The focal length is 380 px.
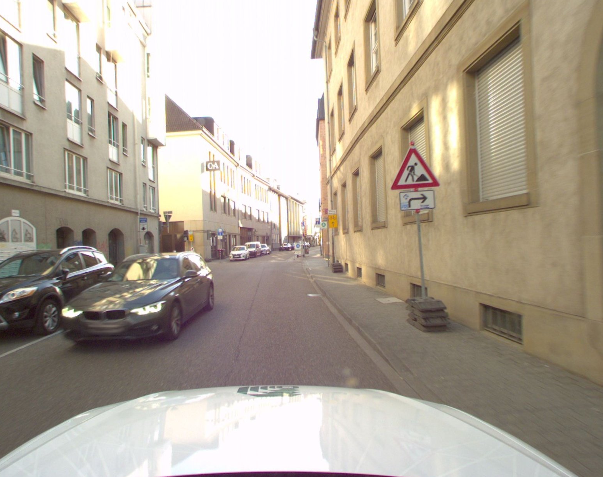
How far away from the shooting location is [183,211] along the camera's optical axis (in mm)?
34727

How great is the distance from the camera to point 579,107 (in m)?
4.00

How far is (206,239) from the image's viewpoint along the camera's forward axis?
35.5 metres

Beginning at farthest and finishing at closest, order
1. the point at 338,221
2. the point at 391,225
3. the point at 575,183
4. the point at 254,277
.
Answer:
the point at 338,221, the point at 254,277, the point at 391,225, the point at 575,183

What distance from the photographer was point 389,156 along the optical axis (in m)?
9.95

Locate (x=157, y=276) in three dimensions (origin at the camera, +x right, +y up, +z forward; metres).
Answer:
(-3.30, -0.85, 8.22)

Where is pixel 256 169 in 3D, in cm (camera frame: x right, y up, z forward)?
(-804, 1144, 6314)

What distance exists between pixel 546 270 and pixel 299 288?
9398mm

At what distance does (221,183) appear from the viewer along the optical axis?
41909 mm

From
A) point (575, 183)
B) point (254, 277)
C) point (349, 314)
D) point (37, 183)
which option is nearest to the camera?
point (575, 183)

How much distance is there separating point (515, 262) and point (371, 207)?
7021mm

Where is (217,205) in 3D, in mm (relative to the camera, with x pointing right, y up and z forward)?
(-9258, 3477, 39843)

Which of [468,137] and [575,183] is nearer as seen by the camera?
[575,183]

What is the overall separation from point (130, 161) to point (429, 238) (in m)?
16.5

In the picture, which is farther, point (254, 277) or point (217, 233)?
point (217, 233)

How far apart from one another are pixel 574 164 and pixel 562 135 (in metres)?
0.36

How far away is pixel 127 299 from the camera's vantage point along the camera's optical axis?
19.2ft

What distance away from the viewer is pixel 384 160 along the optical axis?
10.4 meters

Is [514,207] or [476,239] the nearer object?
[514,207]

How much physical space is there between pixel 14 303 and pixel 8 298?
214 millimetres

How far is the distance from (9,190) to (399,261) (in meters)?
10.9

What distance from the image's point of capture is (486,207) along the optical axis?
5644 millimetres

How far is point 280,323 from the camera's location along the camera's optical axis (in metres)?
7.27
